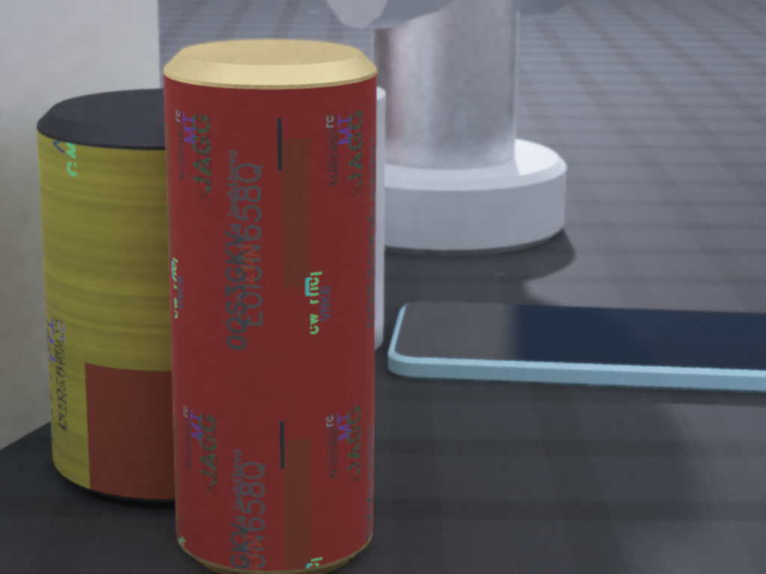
**Question:** Between the point at (253, 556) and the can at (272, 302), what's the distance? Use a full sentence.
**Answer:** Measured in 3D, the distance from the point at (253, 556) to the can at (272, 302) is 6.8 centimeters.

**Question:** what's the gap in depth from the point at (253, 556) to the point at (6, 79)
Use a full sentence.
**Answer:** The camera's distance to the point at (6, 79) is greater than its distance to the point at (253, 556) by 7.1 centimeters.

**Question:** Can you tell how much farther the camera is from the point at (513, 205) than from the can at (272, 302)? Use a full sentence.
**Answer:** The point at (513, 205) is farther from the camera than the can at (272, 302) by 33.4 centimeters.

**Question:** Looking from the camera, how much further away is the point at (81, 33) than the point at (241, 373)? Use a full sentence.
**Answer:** The point at (81, 33) is farther from the camera than the point at (241, 373) by 11.9 centimeters.

**Question:** Is the point at (683, 60) nearer the camera than the point at (69, 452), or is it the reverse? Use a full sentence.
**Answer:** Checking the point at (683, 60) against the point at (69, 452), the one with less depth is the point at (69, 452).

